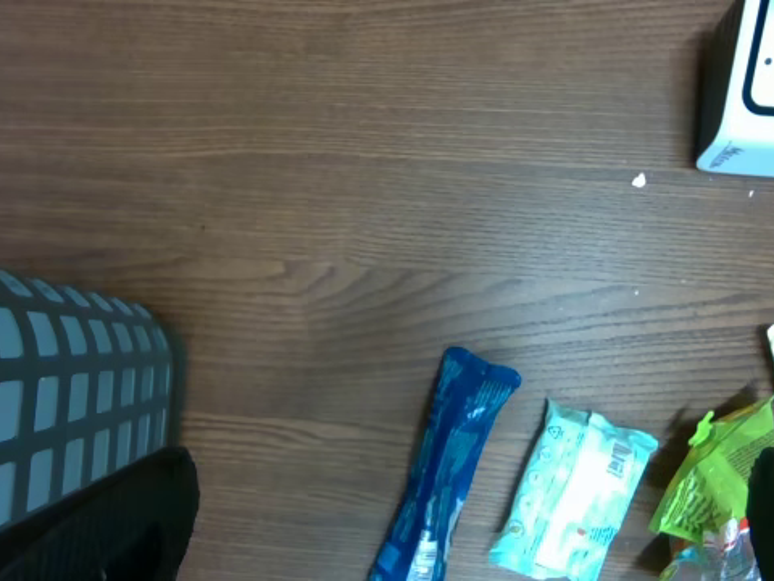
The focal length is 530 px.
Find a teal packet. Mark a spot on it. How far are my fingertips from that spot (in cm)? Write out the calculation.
Where the fingertips would meet: at (460, 478), depth ~ 9.5 cm
Teal packet: at (589, 457), depth ~ 37.5 cm
Ahead = object depth - fingertip depth = 37.5 - 9.5 = 28.0 cm
Right of the fingertips ~ 9.0 cm
Down from the fingertips ~ 8.4 cm
Straight-line distance = sqrt(ahead**2 + right**2 + down**2) = sqrt(28.0**2 + 9.0**2 + 8.4**2) = 30.6 cm
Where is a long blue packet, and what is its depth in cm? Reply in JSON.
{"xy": [479, 384], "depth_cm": 37.7}
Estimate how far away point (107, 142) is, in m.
0.428
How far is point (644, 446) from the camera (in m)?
0.381
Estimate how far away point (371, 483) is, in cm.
40.6
